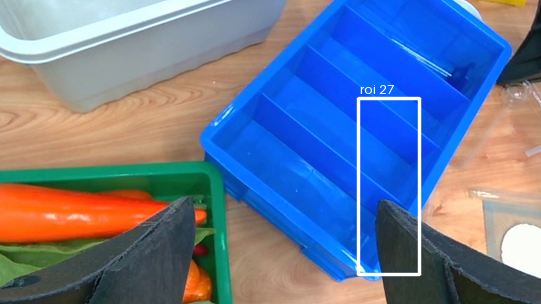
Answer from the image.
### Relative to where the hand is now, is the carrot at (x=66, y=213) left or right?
left

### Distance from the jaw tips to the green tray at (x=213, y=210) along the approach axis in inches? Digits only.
4.0

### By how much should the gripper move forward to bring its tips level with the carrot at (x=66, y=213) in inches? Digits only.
3.0

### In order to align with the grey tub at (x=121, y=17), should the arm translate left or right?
left

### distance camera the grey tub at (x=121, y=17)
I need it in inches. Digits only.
11.6

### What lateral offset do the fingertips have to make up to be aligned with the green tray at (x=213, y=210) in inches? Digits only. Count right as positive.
-2.5

